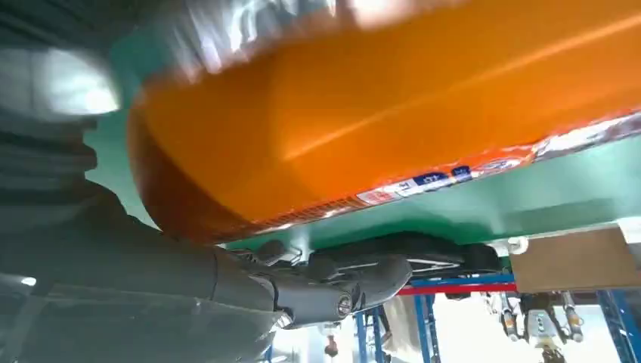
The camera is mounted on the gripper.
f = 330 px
**Question:** From where this photo was taken, how far away is pixel column 435, row 245?
**Answer:** 63.1 centimetres

